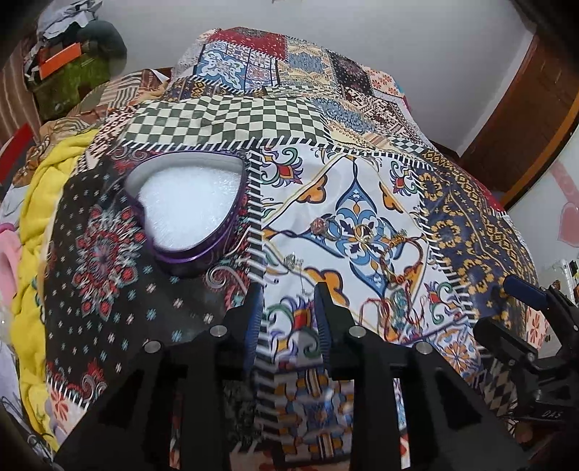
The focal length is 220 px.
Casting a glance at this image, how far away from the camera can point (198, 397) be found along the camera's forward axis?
0.147 ft

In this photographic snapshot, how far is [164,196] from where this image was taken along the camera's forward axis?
0.152m

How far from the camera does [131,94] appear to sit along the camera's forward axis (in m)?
0.563

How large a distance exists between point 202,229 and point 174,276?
0.041m

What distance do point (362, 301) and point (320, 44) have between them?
1515mm

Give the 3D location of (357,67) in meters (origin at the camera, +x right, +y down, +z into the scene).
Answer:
(0.232, -0.571, 0.585)

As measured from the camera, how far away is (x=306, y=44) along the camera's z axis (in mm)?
550

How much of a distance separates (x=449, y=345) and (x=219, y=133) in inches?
12.46

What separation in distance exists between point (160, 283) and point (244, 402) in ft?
0.309

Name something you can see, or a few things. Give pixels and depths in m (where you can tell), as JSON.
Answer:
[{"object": "bed", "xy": [470, 225], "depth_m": 0.210}, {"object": "small earring", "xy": [291, 260], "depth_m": 0.167}, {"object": "thread bracelet", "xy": [402, 257]}, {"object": "ring", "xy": [320, 226]}, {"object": "heart-shaped box", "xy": [188, 207], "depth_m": 0.149}]

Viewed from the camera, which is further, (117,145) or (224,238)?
(117,145)

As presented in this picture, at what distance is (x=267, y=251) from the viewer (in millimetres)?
167

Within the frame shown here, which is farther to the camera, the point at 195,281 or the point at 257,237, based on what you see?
the point at 257,237

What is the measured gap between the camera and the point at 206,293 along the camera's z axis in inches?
5.42

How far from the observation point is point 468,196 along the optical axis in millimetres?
231

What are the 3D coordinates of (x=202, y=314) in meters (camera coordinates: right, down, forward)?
(-0.055, 0.051, 0.127)

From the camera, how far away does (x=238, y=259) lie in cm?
16.0

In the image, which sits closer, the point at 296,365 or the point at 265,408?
the point at 265,408
